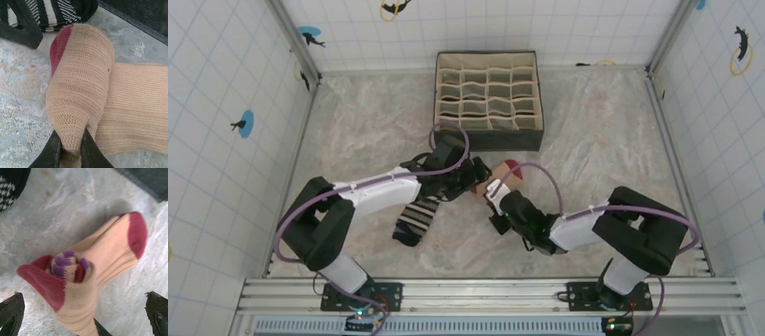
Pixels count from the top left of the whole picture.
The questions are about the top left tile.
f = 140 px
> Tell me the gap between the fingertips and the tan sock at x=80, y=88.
3 centimeters
